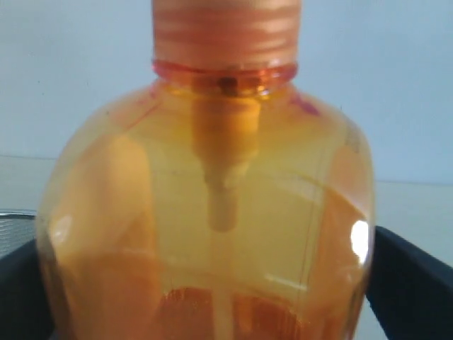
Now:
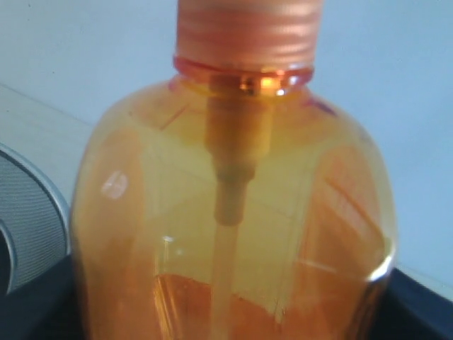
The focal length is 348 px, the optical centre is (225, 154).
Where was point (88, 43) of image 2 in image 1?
[96, 93]
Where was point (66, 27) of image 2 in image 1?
[74, 87]
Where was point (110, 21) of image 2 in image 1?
[107, 66]
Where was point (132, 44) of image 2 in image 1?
[134, 78]
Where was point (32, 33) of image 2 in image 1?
[48, 104]
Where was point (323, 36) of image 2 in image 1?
out of view
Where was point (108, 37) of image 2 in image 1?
[111, 81]
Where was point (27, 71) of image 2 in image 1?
[58, 138]
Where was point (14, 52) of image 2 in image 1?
[41, 126]
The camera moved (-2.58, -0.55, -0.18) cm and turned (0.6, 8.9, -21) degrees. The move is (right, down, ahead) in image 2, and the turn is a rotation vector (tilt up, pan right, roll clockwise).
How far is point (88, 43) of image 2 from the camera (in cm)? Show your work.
Match in image 1: (96, 93)
Lens distortion: small
Corrected for the turn = (96, 93) rotated by (-0.6, -8.9, 21) degrees = (65, 38)
Shift in x = 65 − 88 = -23 px
Pixels from centre = 65 − 225 = -160 px
Depth = (focal length × move right − pixels from centre × move ahead) ÷ shift = (348 × (-2.58) − (-160) × (-0.18)) ÷ (-23) = (-897.84 − 28.8) ÷ (-23) = -926.64 ÷ (-23) = 40.3 cm
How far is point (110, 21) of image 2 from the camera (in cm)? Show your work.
Match in image 1: (107, 66)
Lens distortion: small
Corrected for the turn = (107, 66) rotated by (-0.6, -8.9, 21) degrees = (87, 16)
Shift in x = 87 − 110 = -23 px
Pixels from centre = 87 − 225 = -138 px
Depth = (focal length × move right − pixels from centre × move ahead) ÷ shift = (348 × (-2.58) − (-138) × (-0.18)) ÷ (-23) = (-897.84 − 24.84) ÷ (-23) = -922.68 ÷ (-23) = 40.1 cm
